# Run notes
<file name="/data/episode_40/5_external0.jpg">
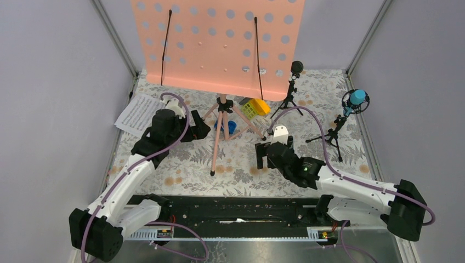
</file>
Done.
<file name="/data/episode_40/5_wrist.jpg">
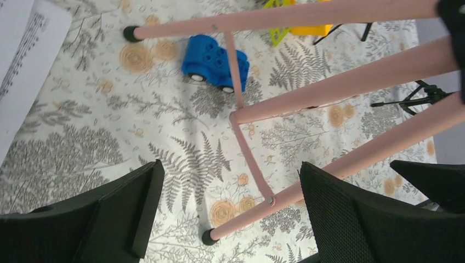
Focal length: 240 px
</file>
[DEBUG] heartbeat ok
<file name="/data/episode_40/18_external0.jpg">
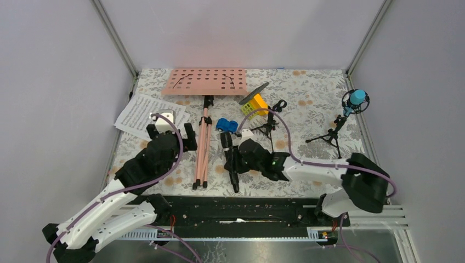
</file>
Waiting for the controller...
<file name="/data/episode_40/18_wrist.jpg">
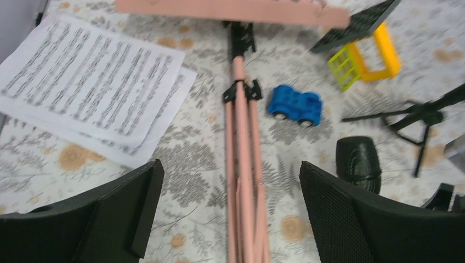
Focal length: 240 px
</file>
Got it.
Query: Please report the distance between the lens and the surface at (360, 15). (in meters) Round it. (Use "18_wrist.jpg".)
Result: about 0.47 meters
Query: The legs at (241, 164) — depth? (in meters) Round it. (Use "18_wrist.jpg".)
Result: about 0.35 meters
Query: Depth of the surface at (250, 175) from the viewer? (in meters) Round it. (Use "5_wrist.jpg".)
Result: about 0.36 meters
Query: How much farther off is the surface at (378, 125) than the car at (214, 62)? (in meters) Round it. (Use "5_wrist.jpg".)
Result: about 0.22 meters
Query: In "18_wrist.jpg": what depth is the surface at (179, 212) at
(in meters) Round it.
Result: about 0.36 meters
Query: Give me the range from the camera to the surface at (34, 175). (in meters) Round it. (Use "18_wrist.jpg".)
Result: about 0.36 meters
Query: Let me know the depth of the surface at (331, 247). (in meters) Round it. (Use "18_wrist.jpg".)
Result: about 0.10 meters
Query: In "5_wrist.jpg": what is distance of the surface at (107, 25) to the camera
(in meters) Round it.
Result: about 0.28 meters
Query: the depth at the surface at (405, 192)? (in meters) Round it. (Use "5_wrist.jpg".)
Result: about 0.55 meters
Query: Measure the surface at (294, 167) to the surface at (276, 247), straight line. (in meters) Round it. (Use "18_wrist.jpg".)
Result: about 0.13 meters
